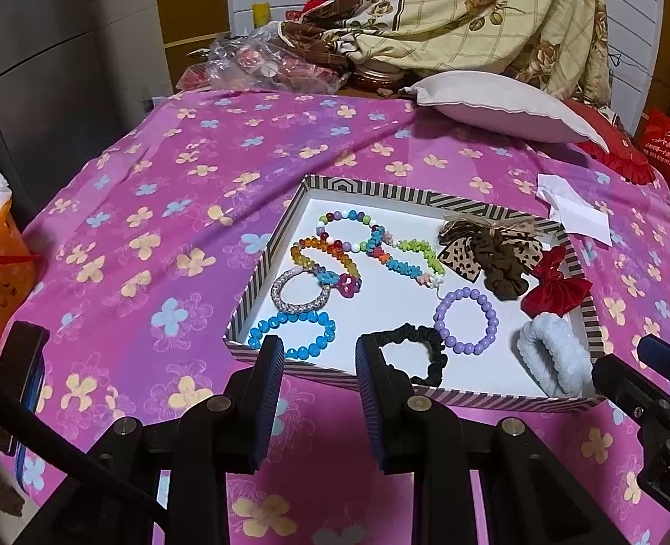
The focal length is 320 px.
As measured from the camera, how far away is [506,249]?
0.307 m

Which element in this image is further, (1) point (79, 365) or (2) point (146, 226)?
(2) point (146, 226)

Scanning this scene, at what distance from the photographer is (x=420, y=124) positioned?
0.557 metres

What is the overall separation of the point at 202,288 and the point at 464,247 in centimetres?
28.3

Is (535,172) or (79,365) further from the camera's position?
(535,172)

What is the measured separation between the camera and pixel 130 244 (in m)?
0.312

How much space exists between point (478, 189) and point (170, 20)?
1.352 m

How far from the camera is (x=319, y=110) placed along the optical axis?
59.6cm

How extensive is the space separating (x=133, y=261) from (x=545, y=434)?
1.491ft

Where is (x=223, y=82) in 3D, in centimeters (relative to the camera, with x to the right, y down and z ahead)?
(-29.0, -50.2, 68.4)

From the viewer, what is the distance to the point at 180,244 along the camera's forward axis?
0.322 meters

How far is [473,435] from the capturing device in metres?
0.069

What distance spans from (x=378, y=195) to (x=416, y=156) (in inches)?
6.41

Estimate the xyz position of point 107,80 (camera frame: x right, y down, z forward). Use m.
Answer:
(-1.132, -0.960, 1.040)

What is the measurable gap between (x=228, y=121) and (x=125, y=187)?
251 millimetres

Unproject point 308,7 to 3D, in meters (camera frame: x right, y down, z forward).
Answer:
(-0.079, -0.909, 0.798)

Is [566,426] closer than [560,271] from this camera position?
Yes

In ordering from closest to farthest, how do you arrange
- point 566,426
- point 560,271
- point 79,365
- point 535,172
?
1. point 566,426
2. point 79,365
3. point 560,271
4. point 535,172

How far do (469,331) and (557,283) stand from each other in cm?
12.4

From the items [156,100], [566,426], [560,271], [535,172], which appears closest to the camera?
[566,426]

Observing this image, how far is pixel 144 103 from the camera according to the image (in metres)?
1.218

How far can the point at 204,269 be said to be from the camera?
31.3cm

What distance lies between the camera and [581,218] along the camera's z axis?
36.0 cm
